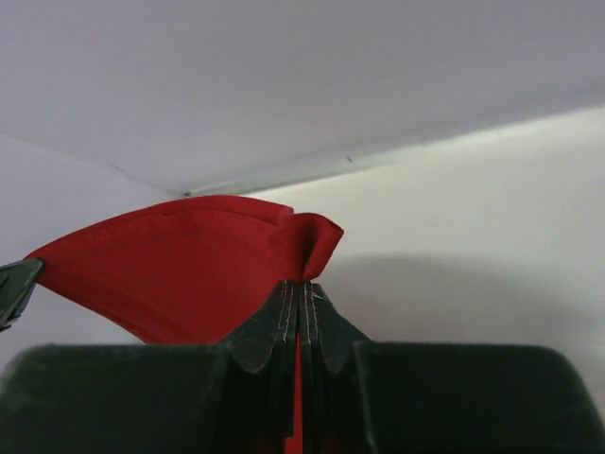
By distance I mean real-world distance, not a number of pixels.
Euclidean distance pixel 469,103 to pixel 495,102 = 26 millimeters
pixel 99,319 vs pixel 276,63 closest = pixel 276,63
pixel 319,318 vs pixel 469,103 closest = pixel 319,318
pixel 580,121 z-depth = 354 millimeters
